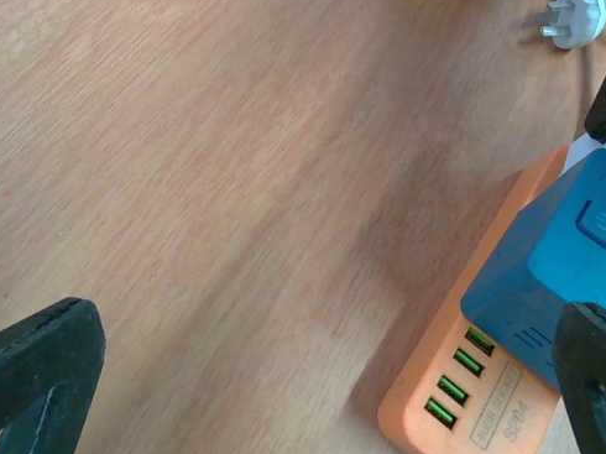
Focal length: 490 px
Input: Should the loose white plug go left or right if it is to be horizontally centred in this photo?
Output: left
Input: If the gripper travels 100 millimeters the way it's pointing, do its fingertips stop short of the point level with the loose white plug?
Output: yes
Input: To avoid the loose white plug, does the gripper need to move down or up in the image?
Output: down
